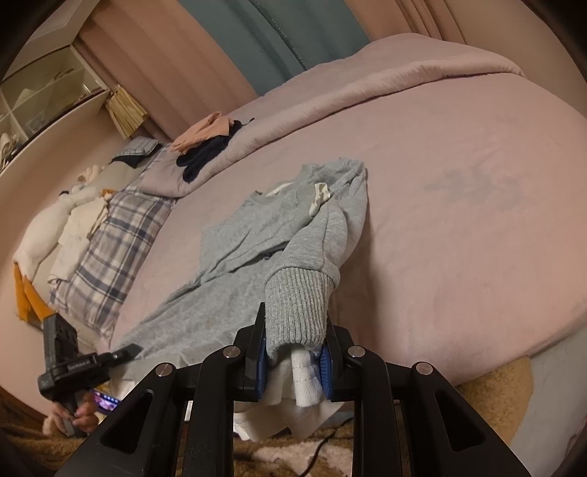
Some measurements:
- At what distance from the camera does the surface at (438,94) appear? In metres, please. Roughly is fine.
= 0.40
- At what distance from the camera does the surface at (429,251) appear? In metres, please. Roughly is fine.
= 0.23
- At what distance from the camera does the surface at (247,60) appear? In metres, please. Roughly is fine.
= 1.03
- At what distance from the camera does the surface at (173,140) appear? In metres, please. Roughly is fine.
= 1.46
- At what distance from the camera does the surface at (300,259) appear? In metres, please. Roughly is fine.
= 0.11
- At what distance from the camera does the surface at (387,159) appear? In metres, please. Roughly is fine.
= 0.36
